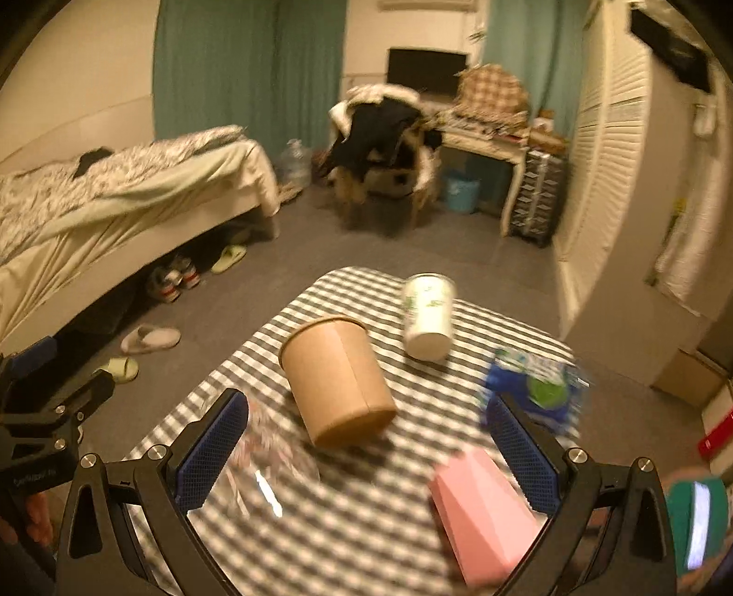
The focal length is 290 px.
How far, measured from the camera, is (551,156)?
1.525 meters

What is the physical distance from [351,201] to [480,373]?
70.15 inches

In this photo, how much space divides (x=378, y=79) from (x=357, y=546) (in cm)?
305.7

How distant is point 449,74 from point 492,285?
187.6 centimetres

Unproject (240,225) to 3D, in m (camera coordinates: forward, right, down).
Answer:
(1.703, -0.818, -0.476)

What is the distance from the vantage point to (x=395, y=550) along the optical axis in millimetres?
153

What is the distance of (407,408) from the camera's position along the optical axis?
26.5cm

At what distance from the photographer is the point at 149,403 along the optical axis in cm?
72.6

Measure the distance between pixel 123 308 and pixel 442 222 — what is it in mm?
2114

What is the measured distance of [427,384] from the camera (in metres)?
0.290

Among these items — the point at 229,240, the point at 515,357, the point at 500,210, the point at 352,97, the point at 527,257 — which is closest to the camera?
the point at 515,357

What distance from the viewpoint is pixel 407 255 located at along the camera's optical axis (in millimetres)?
1611

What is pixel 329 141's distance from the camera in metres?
2.834

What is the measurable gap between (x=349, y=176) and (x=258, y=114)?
6.478ft

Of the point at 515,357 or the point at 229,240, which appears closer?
the point at 515,357

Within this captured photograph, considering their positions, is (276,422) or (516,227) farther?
(516,227)

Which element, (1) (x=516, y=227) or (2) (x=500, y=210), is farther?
(2) (x=500, y=210)

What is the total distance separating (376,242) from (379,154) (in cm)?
52.9

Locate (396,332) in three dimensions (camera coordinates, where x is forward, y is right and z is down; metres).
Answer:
(0.351, 0.037, 0.043)

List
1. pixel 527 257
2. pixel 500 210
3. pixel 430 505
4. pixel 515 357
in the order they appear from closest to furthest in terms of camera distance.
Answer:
pixel 430 505 → pixel 515 357 → pixel 527 257 → pixel 500 210

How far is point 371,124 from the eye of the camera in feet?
4.199

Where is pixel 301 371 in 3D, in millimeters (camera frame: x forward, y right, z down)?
(219, -52, 58)

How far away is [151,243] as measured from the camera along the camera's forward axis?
94.5 cm
